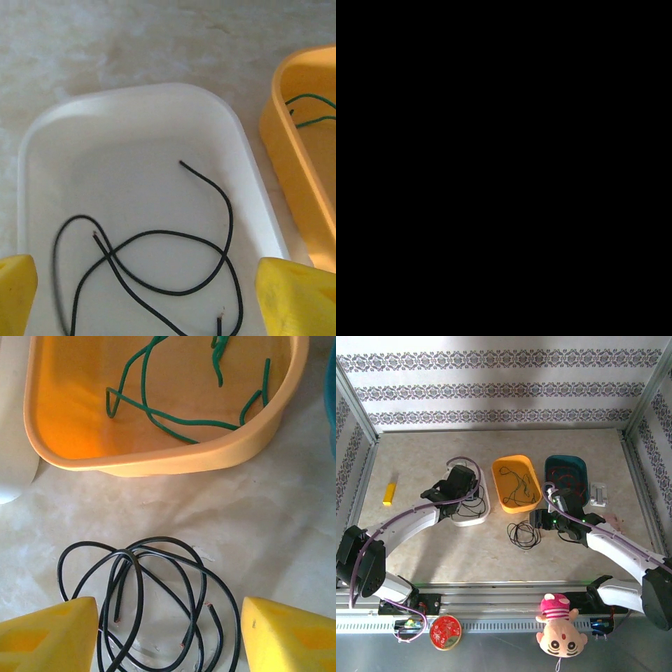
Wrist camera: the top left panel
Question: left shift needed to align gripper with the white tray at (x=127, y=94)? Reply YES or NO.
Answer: YES.

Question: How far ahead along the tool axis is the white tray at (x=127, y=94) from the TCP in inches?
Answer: 5.9 in.

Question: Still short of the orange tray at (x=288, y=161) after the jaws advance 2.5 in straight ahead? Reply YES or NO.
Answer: YES.

